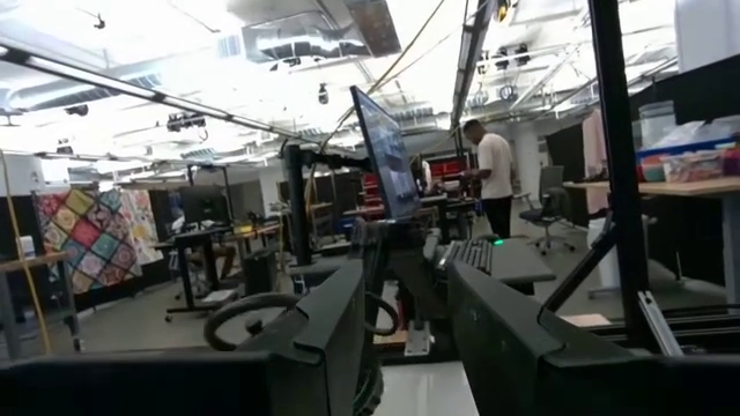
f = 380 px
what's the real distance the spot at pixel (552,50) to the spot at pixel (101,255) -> 7.04 m.
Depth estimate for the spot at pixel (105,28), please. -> 3.72 m.
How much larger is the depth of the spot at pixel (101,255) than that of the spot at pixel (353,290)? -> 5.14 m.
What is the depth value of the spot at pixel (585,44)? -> 5.28 m.
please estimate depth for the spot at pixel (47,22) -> 3.55 m.
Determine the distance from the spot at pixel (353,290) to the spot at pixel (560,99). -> 6.29 m.
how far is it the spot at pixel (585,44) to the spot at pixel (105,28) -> 5.94 m.
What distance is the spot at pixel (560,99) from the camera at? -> 5.49 m.
